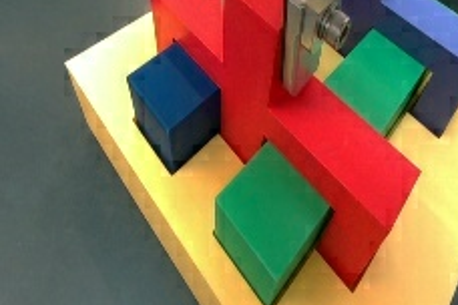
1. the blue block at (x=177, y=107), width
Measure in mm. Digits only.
45
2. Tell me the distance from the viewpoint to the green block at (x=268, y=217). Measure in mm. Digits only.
134
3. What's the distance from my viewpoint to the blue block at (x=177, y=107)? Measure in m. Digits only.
0.158
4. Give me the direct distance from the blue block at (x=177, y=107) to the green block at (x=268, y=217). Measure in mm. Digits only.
62
